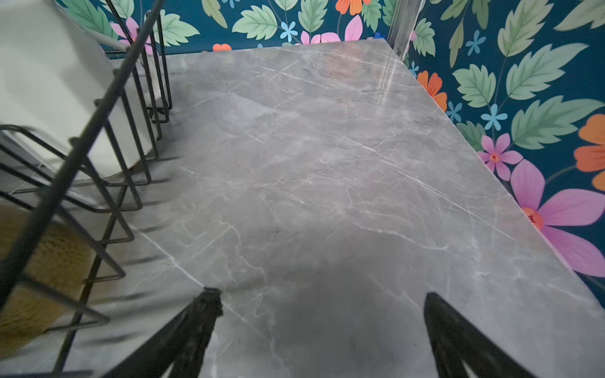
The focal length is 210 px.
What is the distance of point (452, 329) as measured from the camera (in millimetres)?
79

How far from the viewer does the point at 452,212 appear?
205 mm

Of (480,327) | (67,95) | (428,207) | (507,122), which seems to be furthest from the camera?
(507,122)

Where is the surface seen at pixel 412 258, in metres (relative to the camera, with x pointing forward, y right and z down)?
(0.180, 0.081, 0.060)

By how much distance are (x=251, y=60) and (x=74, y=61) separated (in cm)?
24.5

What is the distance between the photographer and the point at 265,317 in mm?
154

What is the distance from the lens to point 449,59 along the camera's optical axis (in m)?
0.342

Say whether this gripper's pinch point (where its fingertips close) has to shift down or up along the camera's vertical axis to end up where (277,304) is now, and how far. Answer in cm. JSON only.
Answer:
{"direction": "down", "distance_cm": 3.5}

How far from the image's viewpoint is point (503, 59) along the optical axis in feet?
0.868

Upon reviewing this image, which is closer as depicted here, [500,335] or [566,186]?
[500,335]

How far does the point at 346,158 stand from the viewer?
237 millimetres

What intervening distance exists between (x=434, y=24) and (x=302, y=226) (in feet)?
1.291

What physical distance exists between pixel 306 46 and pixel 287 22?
0.178ft

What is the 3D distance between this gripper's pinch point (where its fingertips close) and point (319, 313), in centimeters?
7.4

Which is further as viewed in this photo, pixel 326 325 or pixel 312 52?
pixel 312 52

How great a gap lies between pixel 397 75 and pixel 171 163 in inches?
13.06

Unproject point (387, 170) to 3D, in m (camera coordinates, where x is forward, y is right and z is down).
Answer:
(0.231, 0.077, -0.012)

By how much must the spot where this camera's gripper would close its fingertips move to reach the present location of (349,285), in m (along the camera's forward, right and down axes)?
(0.072, 0.027, 0.026)

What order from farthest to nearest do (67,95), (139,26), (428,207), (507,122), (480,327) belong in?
(139,26)
(507,122)
(428,207)
(480,327)
(67,95)

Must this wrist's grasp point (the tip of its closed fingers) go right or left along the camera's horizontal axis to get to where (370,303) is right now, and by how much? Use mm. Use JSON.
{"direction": "right", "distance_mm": 42}

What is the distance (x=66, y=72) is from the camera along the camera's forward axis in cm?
12.9

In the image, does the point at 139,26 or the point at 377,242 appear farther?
the point at 139,26

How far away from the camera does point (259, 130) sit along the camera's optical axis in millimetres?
257

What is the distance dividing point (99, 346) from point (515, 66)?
462 mm

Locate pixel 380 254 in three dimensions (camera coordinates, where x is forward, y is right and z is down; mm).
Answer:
(181, 54, 58)

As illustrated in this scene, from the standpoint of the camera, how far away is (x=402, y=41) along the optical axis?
421 millimetres

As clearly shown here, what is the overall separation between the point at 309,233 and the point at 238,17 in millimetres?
373
